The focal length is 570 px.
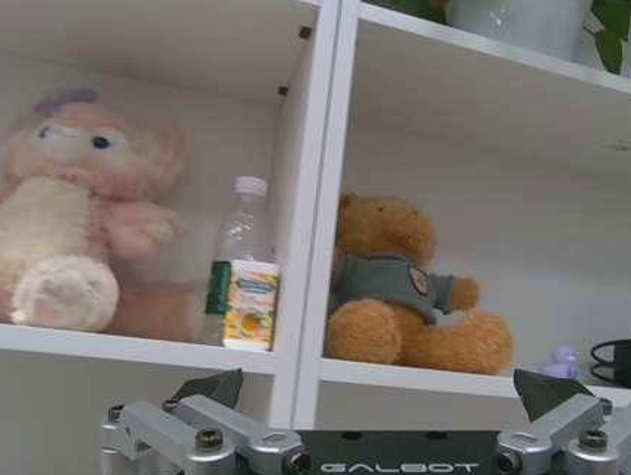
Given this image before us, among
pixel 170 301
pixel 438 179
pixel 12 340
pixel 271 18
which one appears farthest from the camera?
pixel 438 179

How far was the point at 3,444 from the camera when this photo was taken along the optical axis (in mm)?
637

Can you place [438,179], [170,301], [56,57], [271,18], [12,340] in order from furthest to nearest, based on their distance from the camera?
[438,179]
[56,57]
[170,301]
[271,18]
[12,340]

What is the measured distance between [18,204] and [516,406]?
655mm

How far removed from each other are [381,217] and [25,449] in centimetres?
47.2

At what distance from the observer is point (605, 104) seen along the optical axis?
2.143 feet

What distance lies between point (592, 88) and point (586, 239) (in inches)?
11.95

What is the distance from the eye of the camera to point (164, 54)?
67.5 centimetres

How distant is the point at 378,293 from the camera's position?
627 mm

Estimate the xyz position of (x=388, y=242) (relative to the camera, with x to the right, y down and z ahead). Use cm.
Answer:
(8.7, 0.6, 67.0)

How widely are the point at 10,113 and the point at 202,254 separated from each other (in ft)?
0.92

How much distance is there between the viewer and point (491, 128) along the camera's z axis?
0.75 m

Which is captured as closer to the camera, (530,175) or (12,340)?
(12,340)

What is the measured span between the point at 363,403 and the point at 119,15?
0.53 metres

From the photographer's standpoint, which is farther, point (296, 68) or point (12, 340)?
point (296, 68)

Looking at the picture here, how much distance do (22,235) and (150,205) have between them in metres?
0.12

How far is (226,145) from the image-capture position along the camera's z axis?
752mm

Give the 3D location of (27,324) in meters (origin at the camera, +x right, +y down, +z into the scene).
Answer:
(-0.228, 0.070, 0.467)

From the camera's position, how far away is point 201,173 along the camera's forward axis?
0.74 m

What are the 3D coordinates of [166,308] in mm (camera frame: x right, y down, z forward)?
(-163, 78, 640)

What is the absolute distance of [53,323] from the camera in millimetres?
469

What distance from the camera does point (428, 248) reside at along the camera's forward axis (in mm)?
690

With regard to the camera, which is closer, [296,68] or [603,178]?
[296,68]
